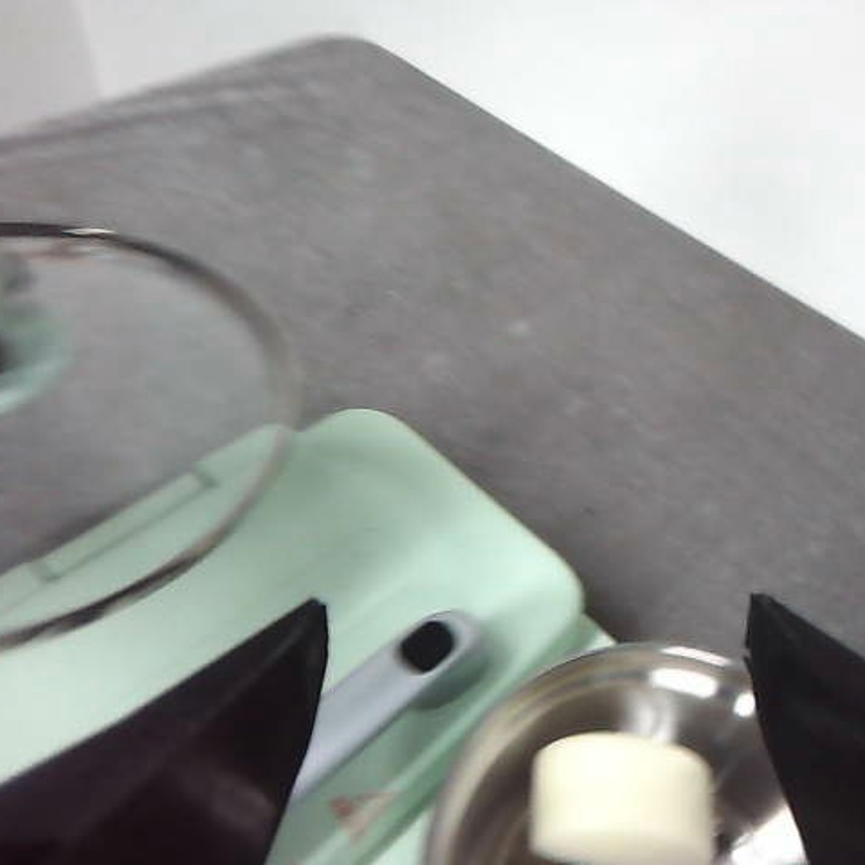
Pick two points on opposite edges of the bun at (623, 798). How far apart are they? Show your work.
Real size ≈ 6.2 cm
Edges: (530, 798), (714, 798)
Size in pixels = 714 − 530 = 184 px
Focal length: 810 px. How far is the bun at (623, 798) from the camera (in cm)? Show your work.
Distance from the camera = focal length × real size ÷ size in pixels = 810 × 6.2 ÷ 184 = 27.3 cm
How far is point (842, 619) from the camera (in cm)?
46.9
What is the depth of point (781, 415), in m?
0.570
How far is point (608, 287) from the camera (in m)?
0.639
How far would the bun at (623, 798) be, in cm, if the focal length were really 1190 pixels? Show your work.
Distance from the camera = focal length × real size ÷ size in pixels = 1190 × 6.2 ÷ 184 = 40.1 cm
